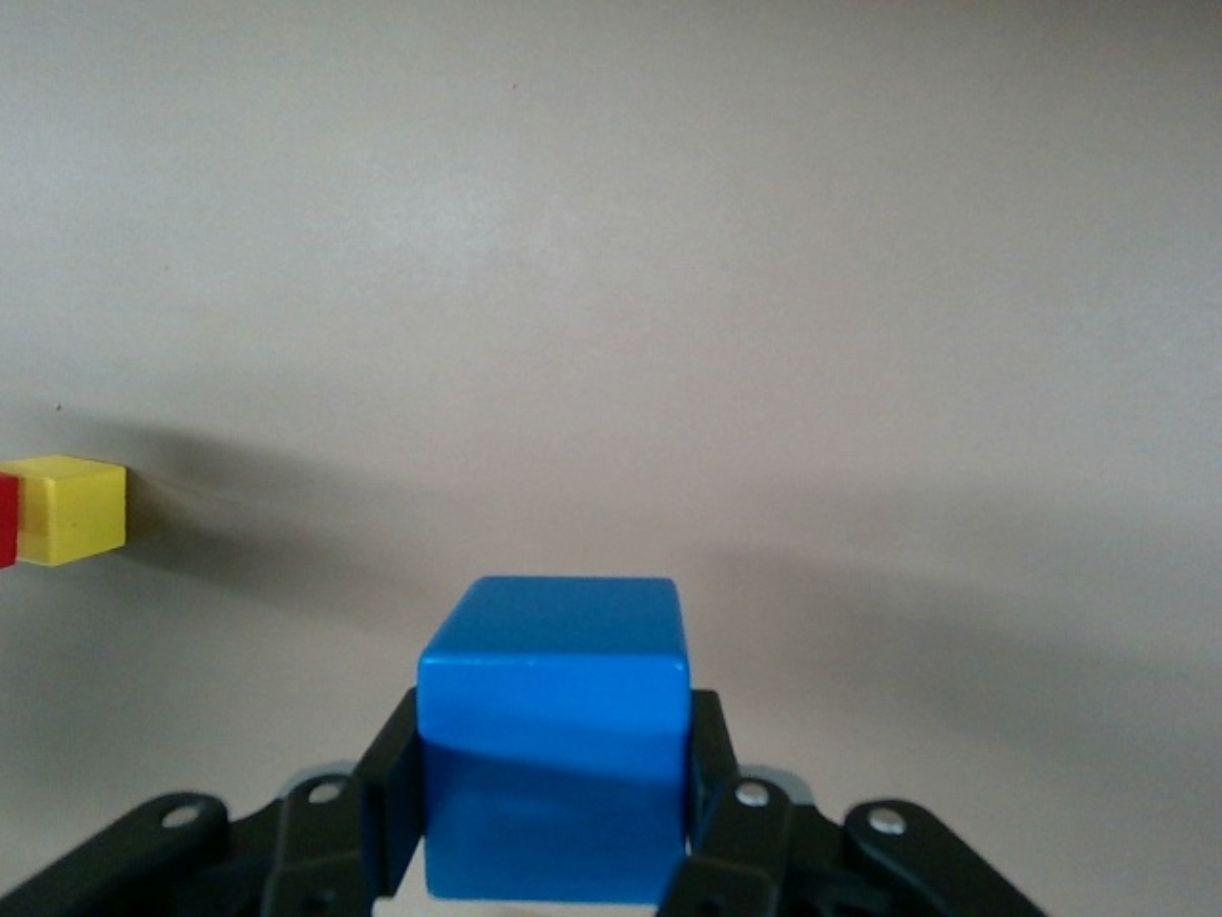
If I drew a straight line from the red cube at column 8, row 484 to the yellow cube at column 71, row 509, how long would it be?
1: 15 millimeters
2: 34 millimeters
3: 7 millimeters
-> 2
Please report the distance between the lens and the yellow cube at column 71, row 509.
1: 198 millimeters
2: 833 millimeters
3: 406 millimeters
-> 3
